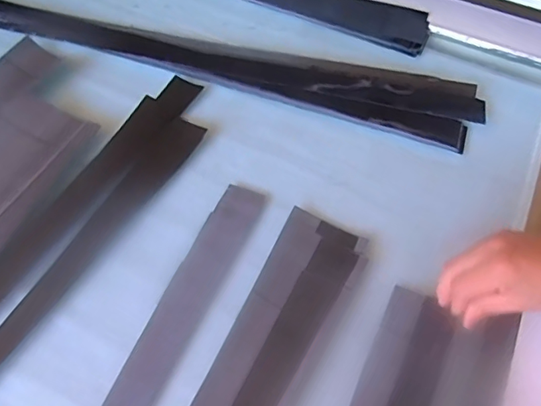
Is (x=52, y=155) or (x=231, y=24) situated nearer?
(x=52, y=155)

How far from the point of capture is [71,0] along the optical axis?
824mm

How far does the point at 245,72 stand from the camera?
695mm

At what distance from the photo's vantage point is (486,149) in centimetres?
62.5

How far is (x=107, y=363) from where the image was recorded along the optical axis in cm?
51.8

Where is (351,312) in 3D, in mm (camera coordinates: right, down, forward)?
(87, 118, 532)

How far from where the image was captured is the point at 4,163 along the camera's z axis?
2.088ft

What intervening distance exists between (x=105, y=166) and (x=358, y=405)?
1.336ft

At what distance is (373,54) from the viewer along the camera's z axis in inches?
28.20

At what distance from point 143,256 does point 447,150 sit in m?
0.392

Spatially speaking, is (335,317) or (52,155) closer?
(335,317)

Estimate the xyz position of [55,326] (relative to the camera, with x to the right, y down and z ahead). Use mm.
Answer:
(-222, 128, 535)

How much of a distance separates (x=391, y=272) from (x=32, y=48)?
608 millimetres

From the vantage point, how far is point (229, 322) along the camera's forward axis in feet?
1.732

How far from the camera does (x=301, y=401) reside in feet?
1.624

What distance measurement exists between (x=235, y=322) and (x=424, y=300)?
0.196 m

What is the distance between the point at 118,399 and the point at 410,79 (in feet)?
1.722

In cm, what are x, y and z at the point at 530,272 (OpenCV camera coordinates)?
(21.4, 5.7, 39.9)

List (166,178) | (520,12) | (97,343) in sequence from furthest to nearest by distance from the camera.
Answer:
(520,12) > (166,178) > (97,343)

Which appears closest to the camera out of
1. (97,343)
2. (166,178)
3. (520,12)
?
(97,343)

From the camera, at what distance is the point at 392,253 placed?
568 millimetres

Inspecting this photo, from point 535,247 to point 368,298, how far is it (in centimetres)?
18.5

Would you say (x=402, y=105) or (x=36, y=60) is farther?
(x=36, y=60)
